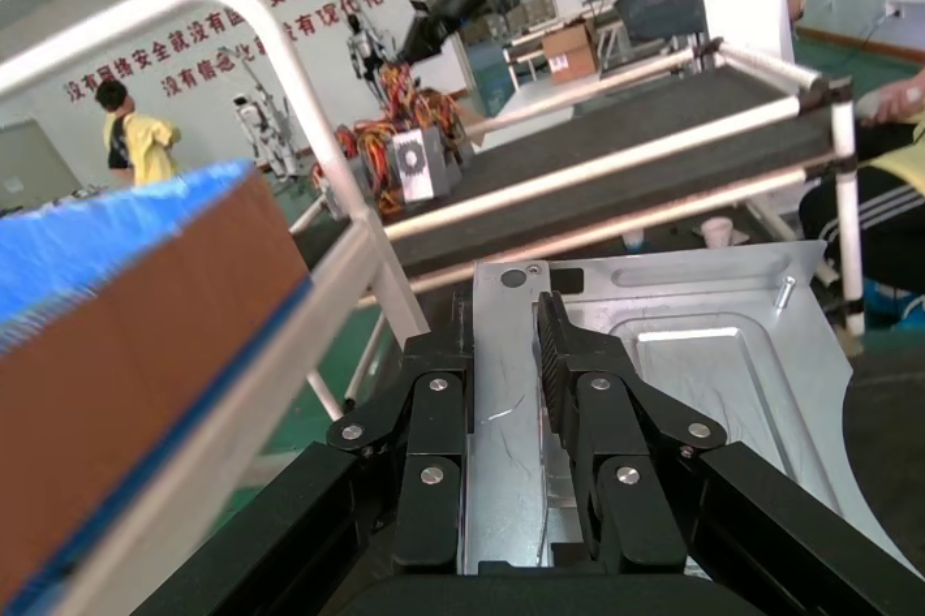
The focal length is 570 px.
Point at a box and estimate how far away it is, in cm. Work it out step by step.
Position in the image: (567, 46)
Edges: (547, 60), (591, 47)
Size in pixels = √((591 - 547)² + (60 - 47)²) = 46 px
True size ≈ 27.1 cm
Depth = focal length · true size / size in pixels = 570 · 27.1 / 46 = 335.8 cm
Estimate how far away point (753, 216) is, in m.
1.384
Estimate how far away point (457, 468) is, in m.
0.097
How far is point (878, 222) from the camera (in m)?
1.120
